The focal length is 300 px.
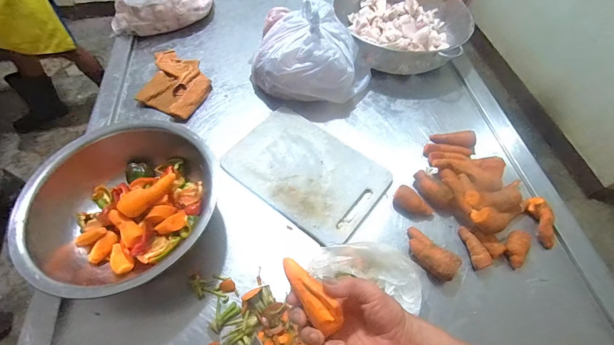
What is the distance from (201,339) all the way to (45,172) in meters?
0.417

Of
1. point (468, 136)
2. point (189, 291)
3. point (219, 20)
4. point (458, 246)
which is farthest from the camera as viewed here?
point (219, 20)

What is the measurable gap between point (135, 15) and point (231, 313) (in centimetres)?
90.2

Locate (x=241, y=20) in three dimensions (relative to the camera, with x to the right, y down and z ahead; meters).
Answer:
(-0.222, -0.516, 1.014)

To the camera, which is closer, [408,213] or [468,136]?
[408,213]

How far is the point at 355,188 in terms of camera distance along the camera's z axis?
0.671 m

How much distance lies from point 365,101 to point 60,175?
712 millimetres

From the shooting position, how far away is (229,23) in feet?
3.291

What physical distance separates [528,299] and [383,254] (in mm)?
301

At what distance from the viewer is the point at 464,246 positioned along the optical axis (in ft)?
1.995

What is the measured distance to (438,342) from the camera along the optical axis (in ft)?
1.147

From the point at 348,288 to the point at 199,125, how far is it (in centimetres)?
58.2

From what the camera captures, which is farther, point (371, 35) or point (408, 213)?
point (371, 35)

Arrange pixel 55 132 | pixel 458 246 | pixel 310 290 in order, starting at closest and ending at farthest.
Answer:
1. pixel 310 290
2. pixel 458 246
3. pixel 55 132

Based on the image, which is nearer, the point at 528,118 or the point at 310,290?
the point at 310,290

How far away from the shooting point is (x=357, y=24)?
0.915 meters

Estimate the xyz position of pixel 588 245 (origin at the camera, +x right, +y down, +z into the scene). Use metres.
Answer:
(0.557, 0.145, 0.594)

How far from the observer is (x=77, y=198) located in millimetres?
598

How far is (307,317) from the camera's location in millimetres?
356

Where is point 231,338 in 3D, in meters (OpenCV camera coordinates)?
(-0.126, 0.277, 0.500)

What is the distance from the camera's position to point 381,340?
353 millimetres

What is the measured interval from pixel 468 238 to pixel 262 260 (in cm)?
41.6

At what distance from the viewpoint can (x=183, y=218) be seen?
1.942 ft
